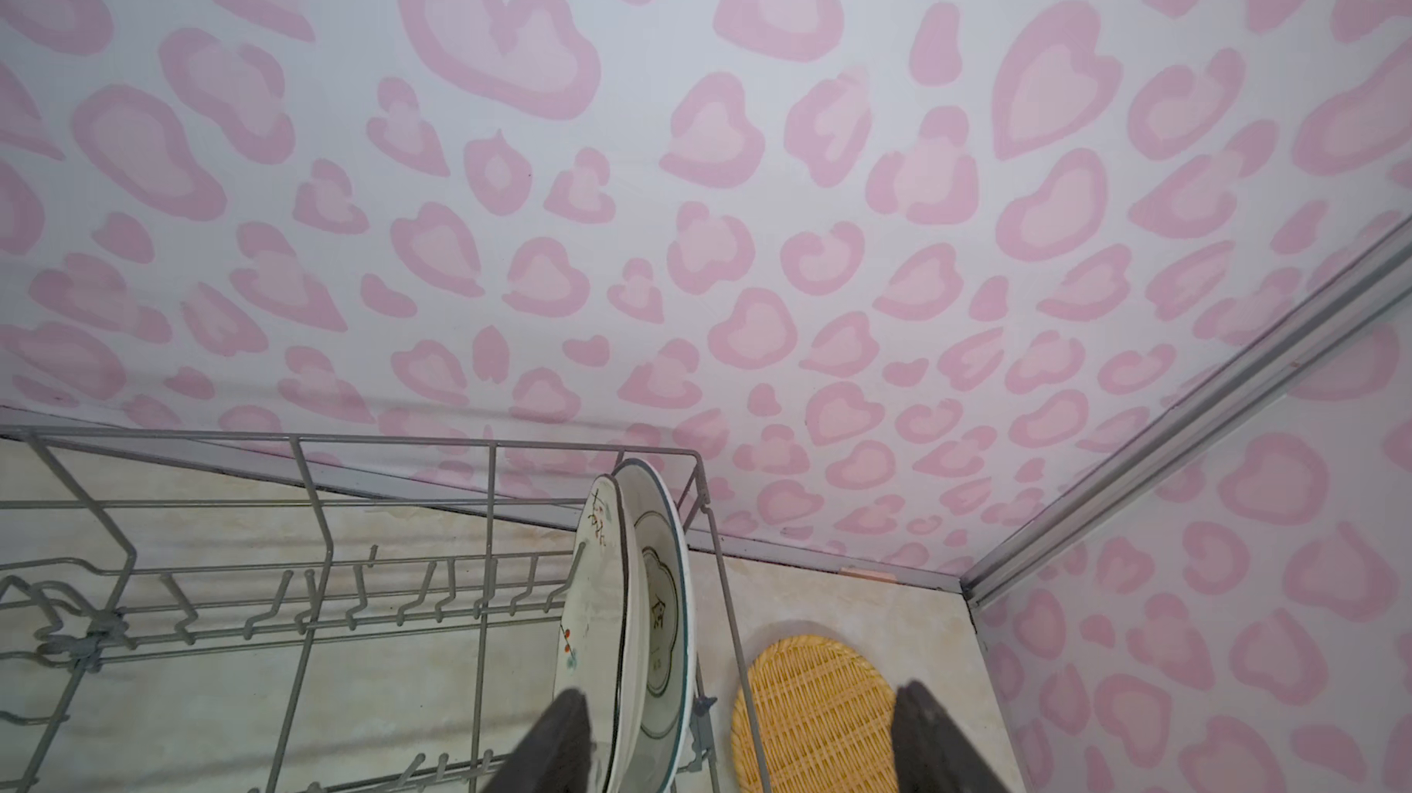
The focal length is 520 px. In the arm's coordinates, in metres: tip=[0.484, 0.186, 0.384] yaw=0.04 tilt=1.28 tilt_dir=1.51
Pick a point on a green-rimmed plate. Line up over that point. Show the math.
Green-rimmed plate: pixel (663, 619)
Going straight down, the gripper lands: below the image
Error right in the image ≈ 0.018 m
Error up in the image ≈ 0.097 m
Image right, in the arm's axes = (cos(yaw), sin(yaw)) = (cos(0.04), sin(0.04)) = (0.999, 0.040)
Image up, in the arm's axes = (-sin(yaw), cos(yaw)) = (-0.040, 0.999)
Move = error right * image right + error up * image up = 0.018 * (0.999, 0.040) + 0.097 * (-0.040, 0.999) = (0.014, 0.098) m
Goal = tip + move = (0.484, 0.186) + (0.014, 0.098) = (0.498, 0.284) m
Distance to move = sqrt(0.014^2 + 0.098^2) = 0.099 m
Lined up before moving (within 0.02 m)? 0.099 >= 0.02, so no
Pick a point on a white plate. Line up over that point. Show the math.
White plate: pixel (591, 635)
Going straight down, the gripper lands: below the image
Error right in the image ≈ -0.012 m
Error up in the image ≈ 0.130 m
Image right, in the arm's axes = (cos(yaw), sin(yaw)) = (cos(0.04), sin(0.04)) = (0.999, 0.040)
Image up, in the arm's axes = (-sin(yaw), cos(yaw)) = (-0.040, 0.999)
Move = error right * image right + error up * image up = -0.012 * (0.999, 0.040) + 0.130 * (-0.040, 0.999) = (-0.017, 0.129) m
Goal = tip + move = (0.484, 0.186) + (-0.017, 0.129) = (0.467, 0.315) m
Distance to move = sqrt((-0.017)^2 + 0.129^2) = 0.130 m
Lined up before moving (within 0.02 m)? 0.130 >= 0.02, so no
